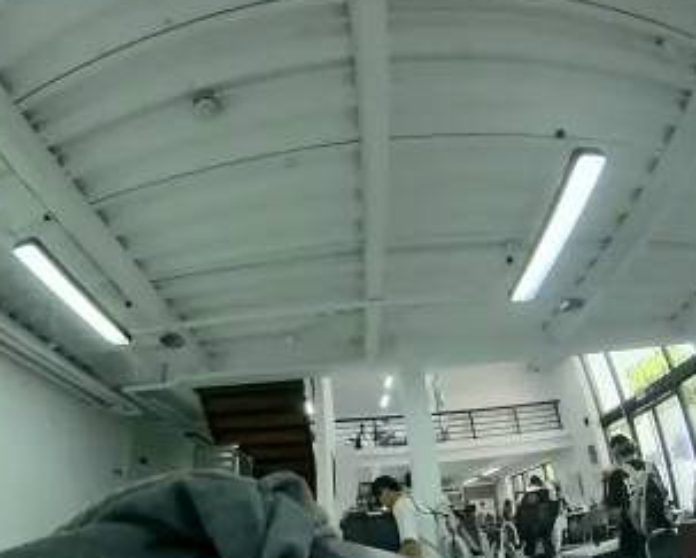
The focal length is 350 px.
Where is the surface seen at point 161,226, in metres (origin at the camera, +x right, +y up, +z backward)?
(-1.127, 0.372, -1.986)

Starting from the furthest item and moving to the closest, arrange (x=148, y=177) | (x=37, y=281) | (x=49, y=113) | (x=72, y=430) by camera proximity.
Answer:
1. (x=72, y=430)
2. (x=37, y=281)
3. (x=148, y=177)
4. (x=49, y=113)

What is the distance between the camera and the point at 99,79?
1284 millimetres

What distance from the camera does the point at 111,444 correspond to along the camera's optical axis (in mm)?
3269

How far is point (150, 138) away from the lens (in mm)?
1572

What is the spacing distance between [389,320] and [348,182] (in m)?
1.484

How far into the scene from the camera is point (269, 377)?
3.285 meters

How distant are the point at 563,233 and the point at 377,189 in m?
1.112

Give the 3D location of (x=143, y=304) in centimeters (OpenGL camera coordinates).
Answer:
(-150.2, -13.3, -229.4)

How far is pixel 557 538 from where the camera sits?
8.849 feet

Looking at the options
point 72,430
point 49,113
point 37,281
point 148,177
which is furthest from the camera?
point 72,430

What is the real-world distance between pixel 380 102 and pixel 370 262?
39.94 inches

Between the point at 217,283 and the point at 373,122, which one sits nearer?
the point at 373,122

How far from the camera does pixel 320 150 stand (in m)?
1.817

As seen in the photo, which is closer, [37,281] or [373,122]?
[373,122]

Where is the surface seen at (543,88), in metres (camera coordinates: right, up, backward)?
(0.972, 0.962, -1.636)

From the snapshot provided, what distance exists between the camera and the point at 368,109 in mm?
1515

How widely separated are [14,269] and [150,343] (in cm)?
137.8

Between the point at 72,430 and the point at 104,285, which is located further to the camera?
the point at 72,430

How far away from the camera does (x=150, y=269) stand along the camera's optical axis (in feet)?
7.367

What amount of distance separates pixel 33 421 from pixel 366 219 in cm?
343.6

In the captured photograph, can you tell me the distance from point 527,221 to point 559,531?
3023mm

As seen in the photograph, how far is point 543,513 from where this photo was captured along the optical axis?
2789 mm
